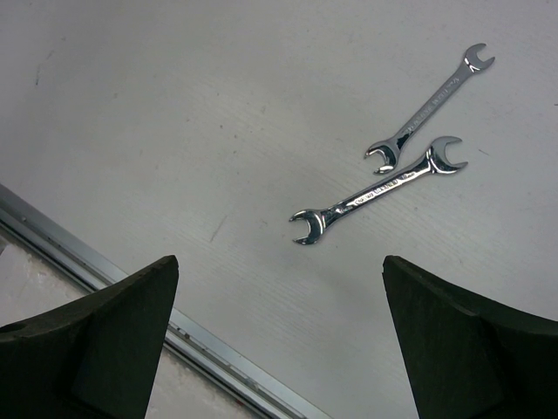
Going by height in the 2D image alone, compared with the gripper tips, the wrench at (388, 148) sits higher.
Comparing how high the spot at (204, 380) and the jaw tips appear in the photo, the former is lower.
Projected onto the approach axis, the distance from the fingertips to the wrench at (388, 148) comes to 17 cm.
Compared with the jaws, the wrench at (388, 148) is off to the right.
